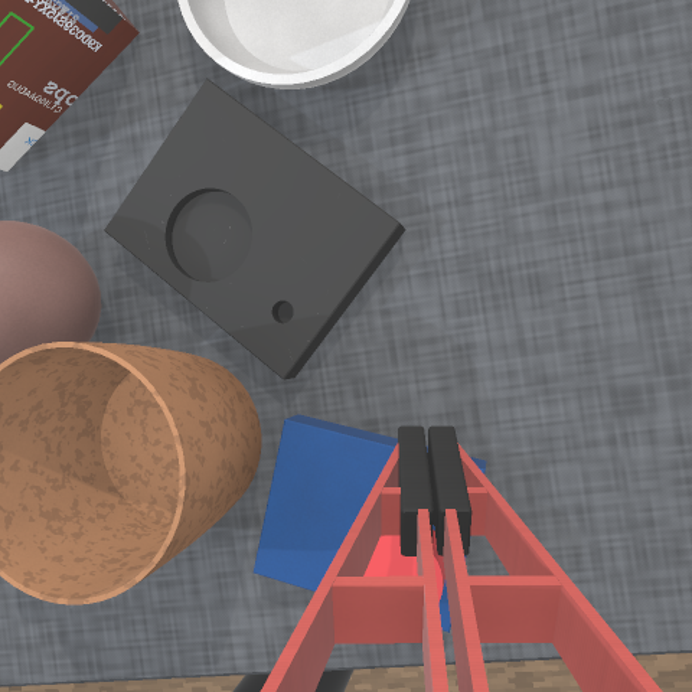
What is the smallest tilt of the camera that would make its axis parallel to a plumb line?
15°
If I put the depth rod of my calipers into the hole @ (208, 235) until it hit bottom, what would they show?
0.5 centimeters
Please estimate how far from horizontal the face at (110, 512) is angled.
84°
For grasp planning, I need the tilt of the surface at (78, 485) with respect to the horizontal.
84°
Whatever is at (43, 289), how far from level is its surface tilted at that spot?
62°
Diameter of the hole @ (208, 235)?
3.4 centimeters
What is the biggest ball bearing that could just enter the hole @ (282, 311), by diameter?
0.8 centimeters
